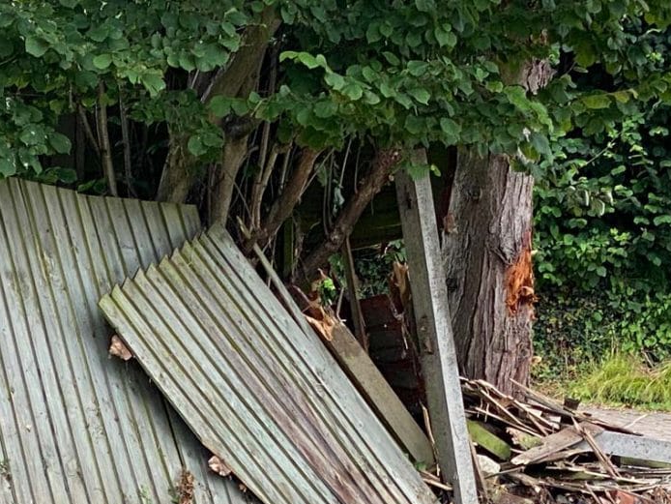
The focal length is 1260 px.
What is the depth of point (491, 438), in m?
8.88
